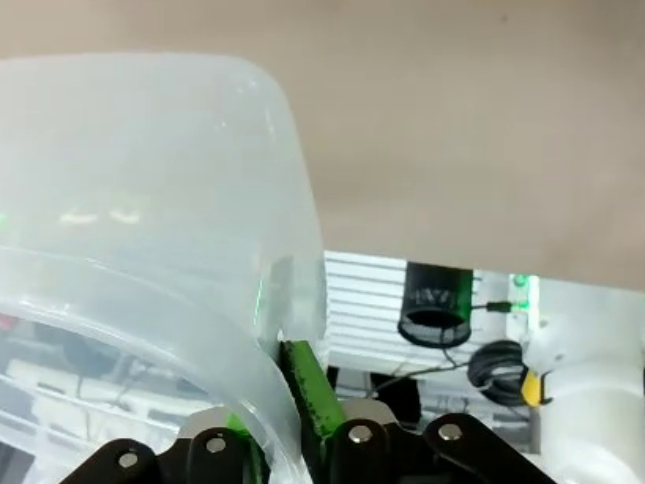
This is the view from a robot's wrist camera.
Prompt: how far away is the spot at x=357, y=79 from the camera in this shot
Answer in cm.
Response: 31.8

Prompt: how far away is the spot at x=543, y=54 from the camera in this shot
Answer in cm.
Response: 28.0

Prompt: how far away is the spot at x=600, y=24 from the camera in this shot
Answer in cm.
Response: 25.8

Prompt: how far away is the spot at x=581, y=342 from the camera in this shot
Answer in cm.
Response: 50.8

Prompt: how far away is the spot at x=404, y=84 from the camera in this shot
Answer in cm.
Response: 31.5

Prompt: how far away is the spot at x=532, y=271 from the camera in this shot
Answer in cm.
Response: 42.4

